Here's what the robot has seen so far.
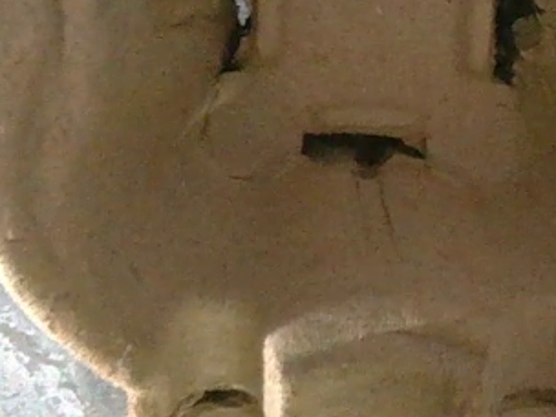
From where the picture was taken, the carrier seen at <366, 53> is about 12 cm away.
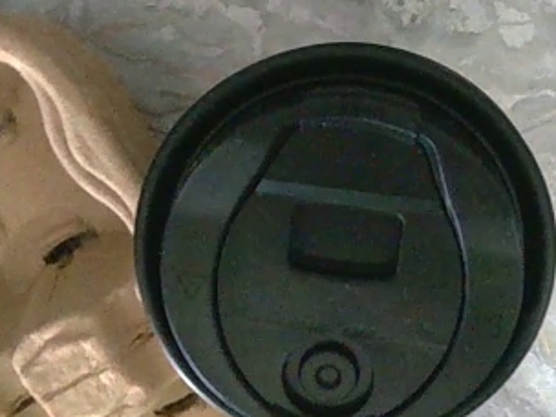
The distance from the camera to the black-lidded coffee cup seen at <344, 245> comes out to 14 cm.
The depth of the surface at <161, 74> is 26 cm.
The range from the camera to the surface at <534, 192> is 14 cm.
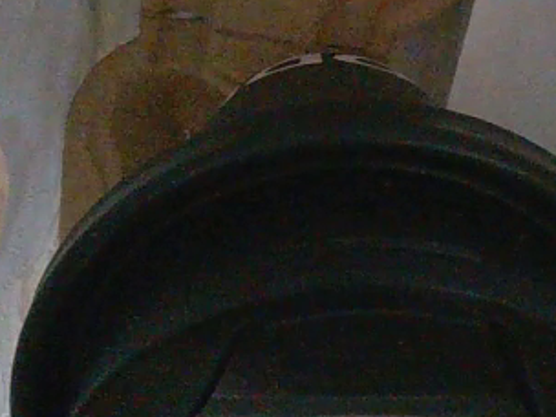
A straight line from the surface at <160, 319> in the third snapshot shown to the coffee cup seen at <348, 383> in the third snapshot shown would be 2 cm long.
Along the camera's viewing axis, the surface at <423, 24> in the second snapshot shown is 24 cm out.
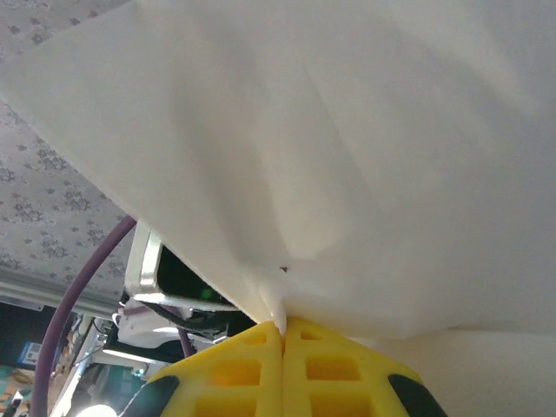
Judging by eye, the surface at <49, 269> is 68 cm from the camera.
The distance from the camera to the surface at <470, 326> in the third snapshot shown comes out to 7 cm.
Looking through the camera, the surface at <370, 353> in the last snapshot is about 7 cm away.
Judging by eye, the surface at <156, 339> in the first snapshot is 10 cm from the camera.
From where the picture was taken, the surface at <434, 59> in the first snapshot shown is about 12 cm away.
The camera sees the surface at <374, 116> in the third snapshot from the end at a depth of 13 cm.
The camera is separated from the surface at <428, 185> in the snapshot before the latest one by 8 cm.
